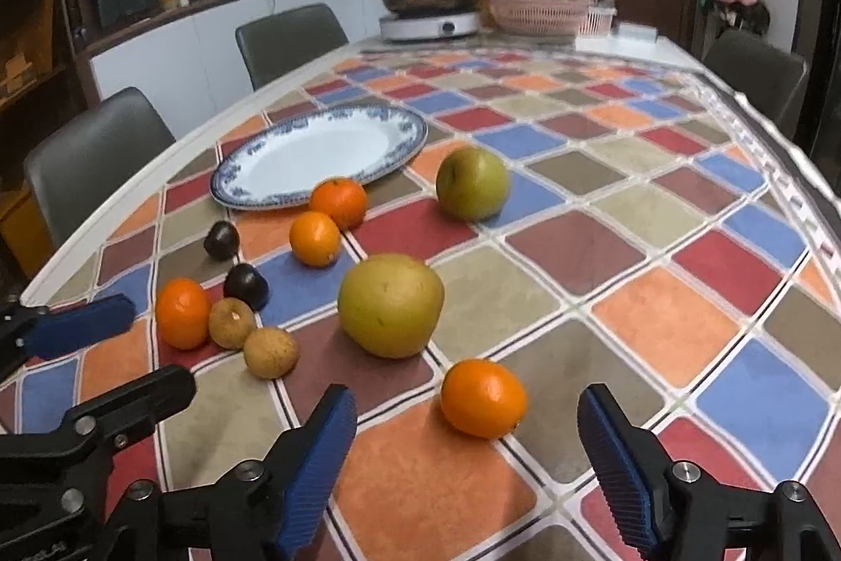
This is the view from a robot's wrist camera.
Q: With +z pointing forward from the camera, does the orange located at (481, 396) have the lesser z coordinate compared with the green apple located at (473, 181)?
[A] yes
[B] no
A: [A] yes
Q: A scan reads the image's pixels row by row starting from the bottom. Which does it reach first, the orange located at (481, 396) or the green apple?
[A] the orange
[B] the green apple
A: [A] the orange
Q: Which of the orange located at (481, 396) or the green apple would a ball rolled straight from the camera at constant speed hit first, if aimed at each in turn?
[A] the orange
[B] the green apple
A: [A] the orange
